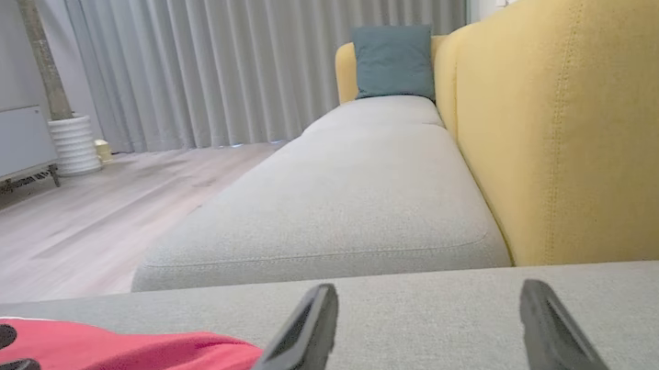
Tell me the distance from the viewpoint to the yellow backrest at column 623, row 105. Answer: 46.7 centimeters
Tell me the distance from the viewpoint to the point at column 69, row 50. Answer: 388.2 centimeters
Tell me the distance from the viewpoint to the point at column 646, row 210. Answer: 48.5 centimeters
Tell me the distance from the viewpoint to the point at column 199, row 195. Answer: 250.8 centimeters
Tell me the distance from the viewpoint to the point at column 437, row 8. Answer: 354.7 centimeters
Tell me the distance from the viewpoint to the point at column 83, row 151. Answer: 344.9 centimeters
